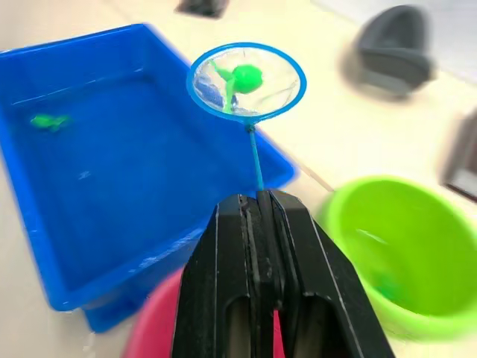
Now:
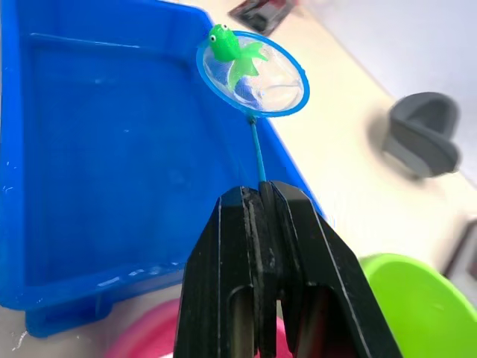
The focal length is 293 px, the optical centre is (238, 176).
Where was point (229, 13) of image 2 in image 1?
[176, 10]
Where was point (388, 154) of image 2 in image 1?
[366, 85]
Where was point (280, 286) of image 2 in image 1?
on the gripper
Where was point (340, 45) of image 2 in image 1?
out of view
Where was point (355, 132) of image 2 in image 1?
[330, 76]
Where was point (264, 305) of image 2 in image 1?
on the gripper
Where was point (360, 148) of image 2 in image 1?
[339, 89]
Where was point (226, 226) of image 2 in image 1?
on the gripper
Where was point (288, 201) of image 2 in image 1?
on the gripper
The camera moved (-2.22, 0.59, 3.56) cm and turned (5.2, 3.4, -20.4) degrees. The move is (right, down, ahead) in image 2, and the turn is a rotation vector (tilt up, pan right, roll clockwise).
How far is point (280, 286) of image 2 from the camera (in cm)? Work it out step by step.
In image 1: it moves with the camera, so can't triangulate
Depth by eye ≈ 6.2 cm
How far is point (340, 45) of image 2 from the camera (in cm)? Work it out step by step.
In image 1: out of view, so can't triangulate
Depth by eye ≈ 68.0 cm
